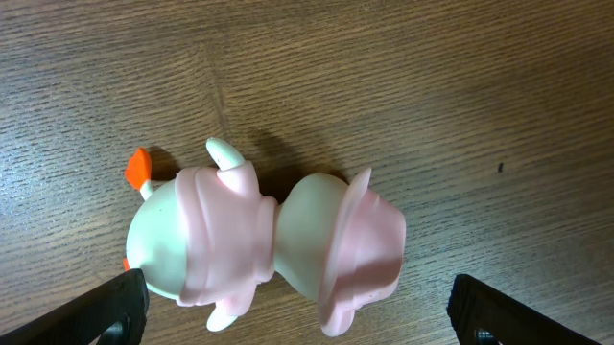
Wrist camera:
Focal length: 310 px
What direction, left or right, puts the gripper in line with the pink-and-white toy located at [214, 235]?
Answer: Left.
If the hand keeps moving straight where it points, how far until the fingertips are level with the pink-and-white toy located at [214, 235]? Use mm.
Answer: About 17 millimeters.
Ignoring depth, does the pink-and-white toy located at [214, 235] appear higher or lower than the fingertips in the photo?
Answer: Higher.
